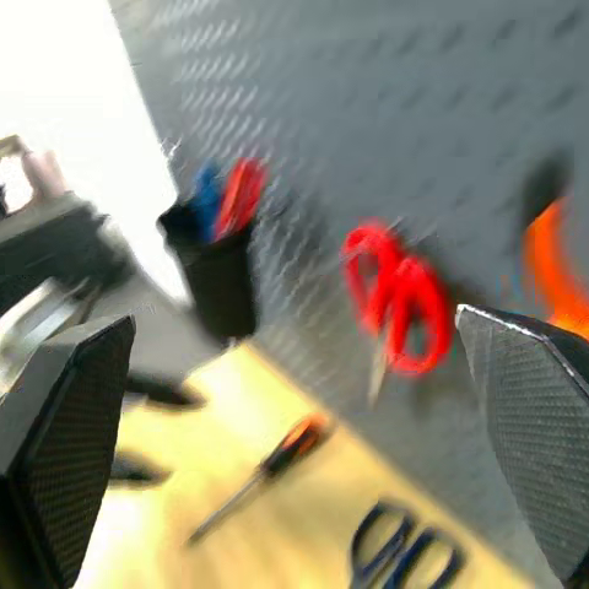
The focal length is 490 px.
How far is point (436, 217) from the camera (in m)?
0.262
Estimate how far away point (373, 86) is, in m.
0.254
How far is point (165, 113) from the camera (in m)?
0.528
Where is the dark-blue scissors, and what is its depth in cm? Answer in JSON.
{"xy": [398, 558], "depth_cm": 38.5}
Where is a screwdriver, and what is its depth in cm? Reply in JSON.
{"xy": [311, 430], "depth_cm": 51.0}
